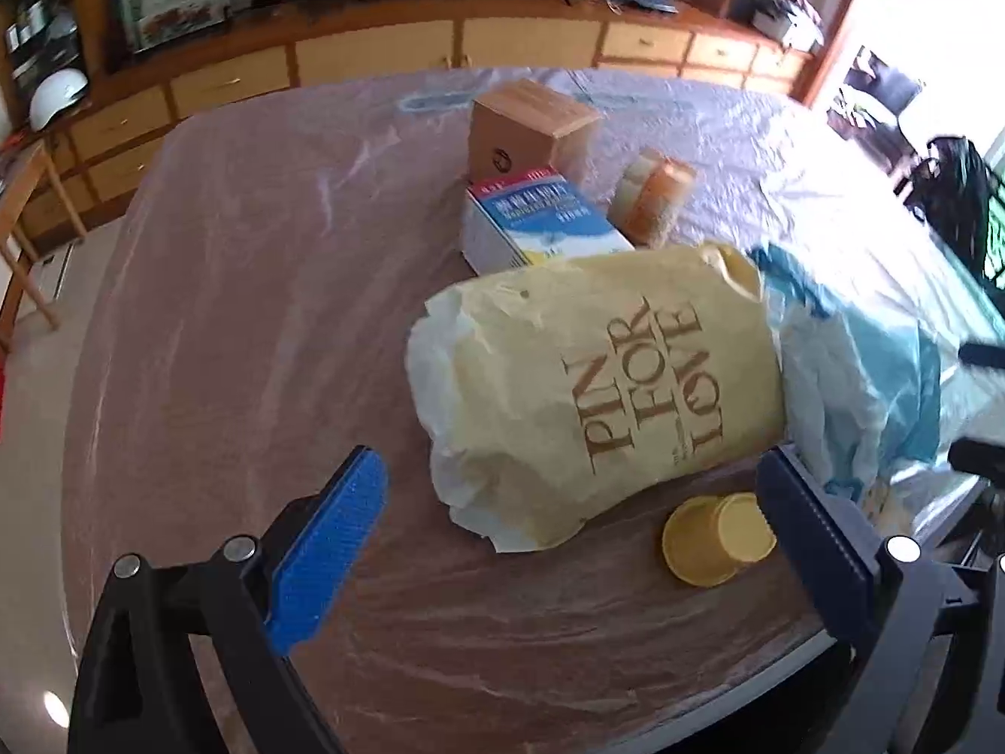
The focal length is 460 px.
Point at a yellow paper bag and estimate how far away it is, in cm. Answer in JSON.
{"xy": [570, 386], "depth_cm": 13.5}
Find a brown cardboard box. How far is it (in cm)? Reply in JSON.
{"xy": [525, 125], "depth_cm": 21.1}
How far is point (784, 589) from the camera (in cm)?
15.4
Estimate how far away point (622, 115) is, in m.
0.341
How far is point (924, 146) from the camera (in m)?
2.047
